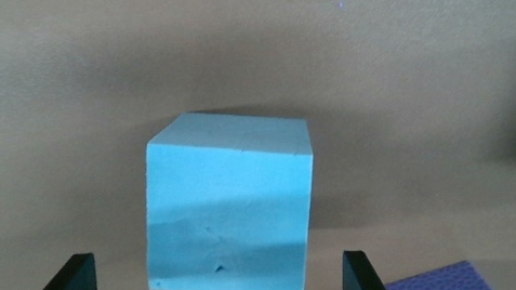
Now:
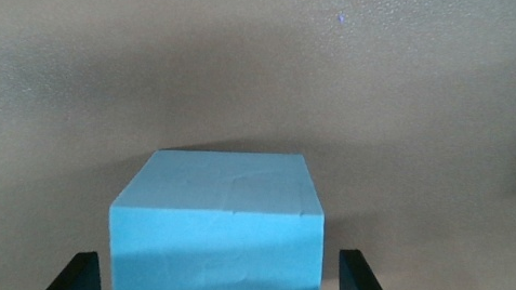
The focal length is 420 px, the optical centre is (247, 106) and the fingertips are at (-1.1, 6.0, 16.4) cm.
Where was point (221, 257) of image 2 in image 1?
[232, 186]
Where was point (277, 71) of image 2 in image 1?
[285, 49]
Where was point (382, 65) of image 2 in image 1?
[375, 45]
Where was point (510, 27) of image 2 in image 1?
[487, 14]
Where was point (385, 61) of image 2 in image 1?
[378, 41]
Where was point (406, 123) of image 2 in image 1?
[395, 95]
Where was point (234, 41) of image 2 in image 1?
[250, 23]
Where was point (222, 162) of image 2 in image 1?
[237, 122]
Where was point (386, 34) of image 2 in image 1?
[379, 18]
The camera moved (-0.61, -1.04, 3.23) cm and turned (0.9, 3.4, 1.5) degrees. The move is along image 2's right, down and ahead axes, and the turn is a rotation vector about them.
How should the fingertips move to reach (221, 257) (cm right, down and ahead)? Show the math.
Same point in image 1: (232, 186)
Lens distortion: small
Without the rotation = (232, 186) rotated by (-0.9, -3.4, -1.5) degrees = (209, 194)
Shift in y = 194 - 257 = -63 px
Pixels from centre = 194 - 106 = 88 px
Depth = (focal length * move down - pixels from centre * move ahead) / shift = (420 * (-1.04) - 88 * 3.23) / (-63) = (-436.8 - 284.24) / (-63) = -721.04 / (-63) = 11.4 cm
Right of the camera = (x - centre x) * depth / focal length = (221 - 247) * 11.4 / 420 = -0.7 cm
Down from the camera = (y - centre y) * depth / focal length = (257 - 106) * 11.4 / 420 = 4.1 cm
From the fingertips = (right, down, depth) - fingertips = (-0.7, 4.1, 11.4) - (-1.1, 6.0, 16.4) = (0.4, -1.9, -5.0) cm
Between the fingers? no
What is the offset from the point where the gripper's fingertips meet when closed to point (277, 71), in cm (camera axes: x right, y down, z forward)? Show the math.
Same point in image 1: (285, 49)
Lens distortion: small
Without the rotation = (285, 49) rotated by (-0.9, -3.4, -1.5) degrees = (259, 55)
Shift in x = 259 - 277 = -18 px
Pixels from centre = 259 - 247 = 12 px
Depth = (focal length * move right - pixels from centre * move ahead) / shift = (420 * (-0.61) - 12 * 3.23) / (-18) = (-256.2 - 38.76) / (-18) = -294.96 / (-18) = 16.4 cm
Right of the camera = (x - centre x) * depth / focal length = (277 - 247) * 16.4 / 420 = 1.2 cm
Down from the camera = (y - centre y) * depth / focal length = (71 - 106) * 16.4 / 420 = -1.4 cm
From the fingertips = (right, down, depth) - fingertips = (1.2, -1.4, 16.4) - (-1.1, 6.0, 16.4) = (2.3, -7.4, 0.0) cm
Between the fingers? no
